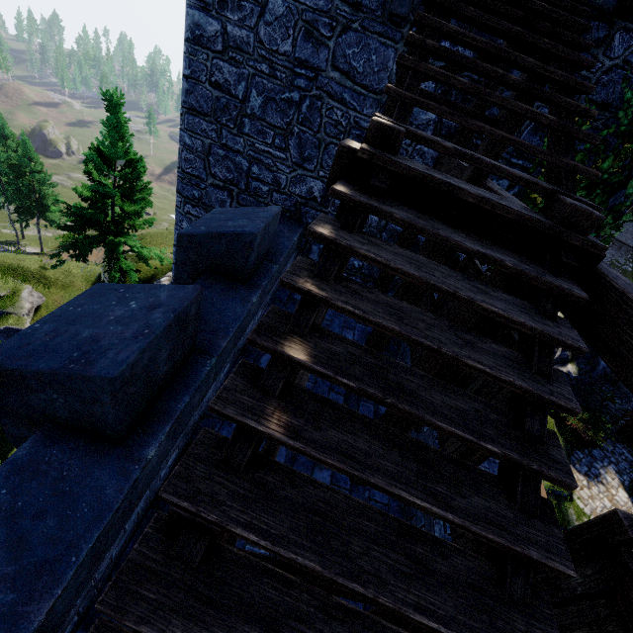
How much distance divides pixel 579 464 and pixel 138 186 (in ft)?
82.1

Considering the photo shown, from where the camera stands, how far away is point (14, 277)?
18938 millimetres

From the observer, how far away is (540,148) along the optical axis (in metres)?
2.44

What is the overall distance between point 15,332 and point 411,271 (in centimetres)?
2178

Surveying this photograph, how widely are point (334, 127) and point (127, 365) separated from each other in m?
6.48

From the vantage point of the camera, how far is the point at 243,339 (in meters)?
5.41

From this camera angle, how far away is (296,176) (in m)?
7.52

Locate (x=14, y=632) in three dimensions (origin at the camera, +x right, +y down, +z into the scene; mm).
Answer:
(-1800, 1883, 1886)

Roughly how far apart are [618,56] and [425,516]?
25.1ft

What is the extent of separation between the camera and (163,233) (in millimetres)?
24391

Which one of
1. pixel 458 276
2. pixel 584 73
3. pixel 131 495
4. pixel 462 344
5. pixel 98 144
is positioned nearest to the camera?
pixel 462 344

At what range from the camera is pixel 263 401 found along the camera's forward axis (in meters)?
1.57

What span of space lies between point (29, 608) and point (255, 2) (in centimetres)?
881

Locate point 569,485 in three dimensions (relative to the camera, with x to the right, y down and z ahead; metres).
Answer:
(1.25, 0.83, 1.56)

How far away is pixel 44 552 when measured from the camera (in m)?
2.18

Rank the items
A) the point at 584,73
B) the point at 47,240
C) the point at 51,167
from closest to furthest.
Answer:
1. the point at 584,73
2. the point at 47,240
3. the point at 51,167

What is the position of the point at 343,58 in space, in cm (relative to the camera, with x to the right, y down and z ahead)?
(53, -498, 611)

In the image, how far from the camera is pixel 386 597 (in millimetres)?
1264

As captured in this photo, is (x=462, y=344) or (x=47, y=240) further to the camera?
(x=47, y=240)

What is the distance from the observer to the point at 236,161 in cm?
772

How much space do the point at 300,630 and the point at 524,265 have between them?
2.32m

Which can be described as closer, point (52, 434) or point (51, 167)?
point (52, 434)

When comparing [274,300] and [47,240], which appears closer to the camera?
[274,300]
